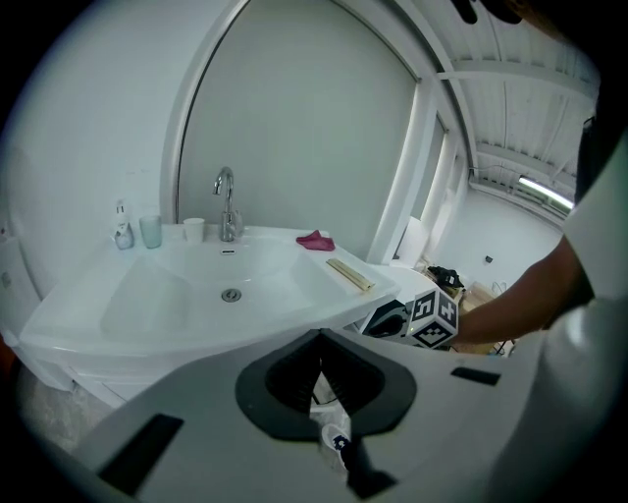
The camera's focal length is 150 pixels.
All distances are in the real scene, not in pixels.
Q: Distance from the point at [209, 170] to the point at [314, 153]? Tell me briefly.
A: Around 22.1 inches, point to point.
Q: Distance from the point at [429, 243] to the point at [287, 299]? Tell me briefly.
A: Around 117.8 inches, point to point.
Q: Distance from the point at [287, 286] to the point at [403, 185]? Tell me briefly.
A: Around 53.4 inches, point to point.
Q: How far is the point at [403, 185] from where the picture was taken? Answer in a sentence.
A: The point at [403, 185] sits about 47.0 inches away.
Q: Next: the point at [384, 151] or the point at [209, 170], which is closer to the camera? Answer in a sentence.
A: It's the point at [209, 170].
Q: Let me know the depth of the point at [314, 153]. Answer in a sentence.
A: The camera is 29.9 inches from the point at [314, 153].
Q: What's the distance from my viewpoint to the point at [287, 299]? Answer in a sentence.
A: That's 20.4 inches.
